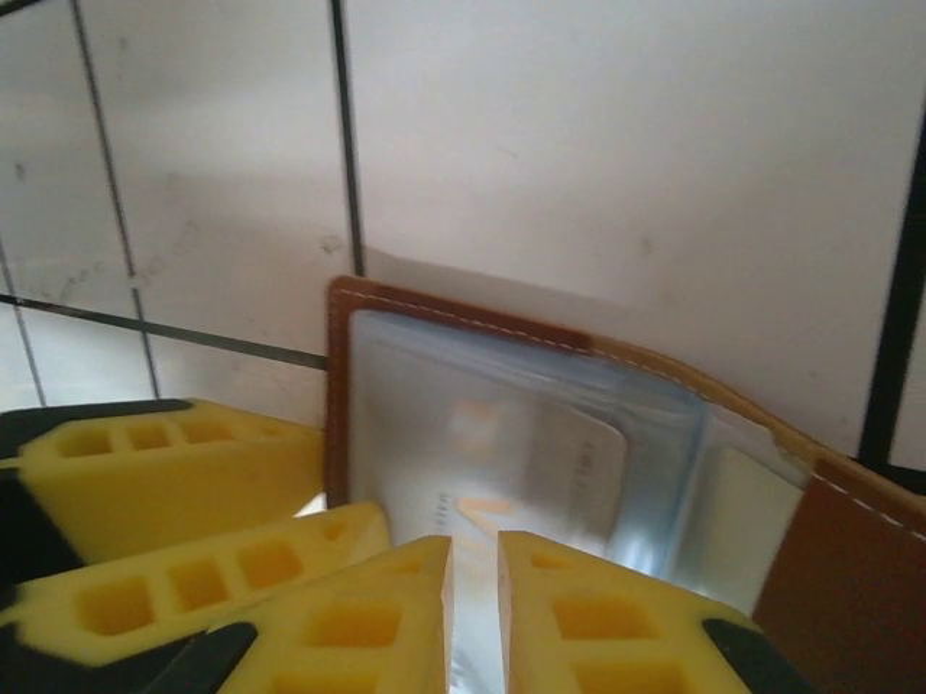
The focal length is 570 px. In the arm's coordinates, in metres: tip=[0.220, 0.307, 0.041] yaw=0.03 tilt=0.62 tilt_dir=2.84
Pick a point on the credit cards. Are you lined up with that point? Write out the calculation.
Credit cards: at (572, 461)
Where the gripper would land if it went straight down: (524, 516)
Error right in the image ≈ 0.008 m
Error up in the image ≈ 0.012 m
Image right, in the arm's axes = (cos(yaw), sin(yaw)) = (cos(0.03), sin(0.03)) = (1.000, 0.030)
Image up, in the arm's axes = (-sin(yaw), cos(yaw)) = (-0.030, 1.000)
Move = error right × image right + error up × image up = 0.008 × (1.000, 0.030) + 0.012 × (-0.030, 1.000) = (0.008, 0.012) m
Target = tip + move = (0.220, 0.307) + (0.008, 0.012) = (0.228, 0.319) m
Distance to move = √(0.008² + 0.012²) = 0.014 m
Lined up (within 0.02 m)? 0.014 < 0.02, so yes
